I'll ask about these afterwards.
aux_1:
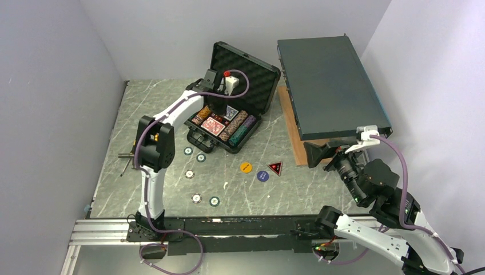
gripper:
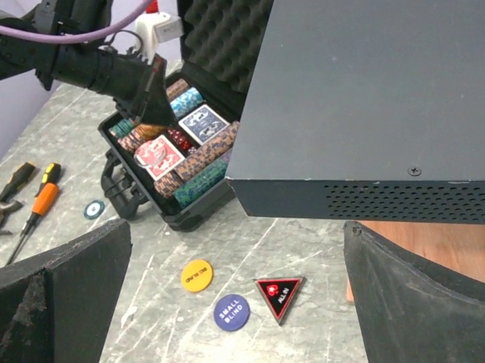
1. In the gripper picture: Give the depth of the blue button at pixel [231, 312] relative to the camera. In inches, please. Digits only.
18.7
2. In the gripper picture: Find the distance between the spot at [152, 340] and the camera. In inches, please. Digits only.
19.2
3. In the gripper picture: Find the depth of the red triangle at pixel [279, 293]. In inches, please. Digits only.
18.5
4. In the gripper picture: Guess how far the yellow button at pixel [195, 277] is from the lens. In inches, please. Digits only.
20.5
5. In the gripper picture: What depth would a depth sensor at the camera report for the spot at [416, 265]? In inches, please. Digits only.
3.7
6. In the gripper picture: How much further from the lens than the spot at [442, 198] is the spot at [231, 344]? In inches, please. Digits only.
10.9
